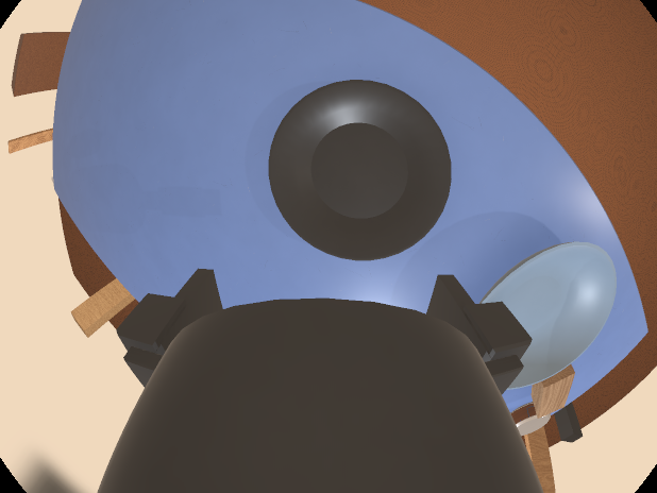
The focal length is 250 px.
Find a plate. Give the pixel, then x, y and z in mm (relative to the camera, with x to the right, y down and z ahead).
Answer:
(359, 170), at (25, -60, 186)

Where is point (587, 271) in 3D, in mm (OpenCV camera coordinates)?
(254, 26, 143)

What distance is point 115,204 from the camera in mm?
301

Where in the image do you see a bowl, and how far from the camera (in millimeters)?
(557, 304), 179 millimeters

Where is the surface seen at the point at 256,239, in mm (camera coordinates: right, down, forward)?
(-74, -7, 246)

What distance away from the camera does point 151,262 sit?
326mm

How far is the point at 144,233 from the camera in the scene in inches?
11.88

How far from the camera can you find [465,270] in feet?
0.658

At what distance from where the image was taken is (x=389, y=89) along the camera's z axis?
140 millimetres

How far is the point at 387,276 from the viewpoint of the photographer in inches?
8.83

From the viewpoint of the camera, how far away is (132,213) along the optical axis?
0.293m

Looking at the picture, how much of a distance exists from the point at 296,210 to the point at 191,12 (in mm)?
264

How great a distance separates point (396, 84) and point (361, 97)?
0.032 meters

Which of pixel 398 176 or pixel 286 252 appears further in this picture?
pixel 286 252

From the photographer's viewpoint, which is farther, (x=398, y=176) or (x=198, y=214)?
(x=198, y=214)

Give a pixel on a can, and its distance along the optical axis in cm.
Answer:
[528,419], 22.9 cm

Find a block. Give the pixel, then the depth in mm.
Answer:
[552,392], 179 mm

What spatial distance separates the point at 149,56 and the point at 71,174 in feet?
1.343

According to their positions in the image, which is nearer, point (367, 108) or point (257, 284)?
point (367, 108)

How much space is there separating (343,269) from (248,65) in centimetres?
21.4

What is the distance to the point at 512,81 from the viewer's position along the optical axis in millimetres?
676
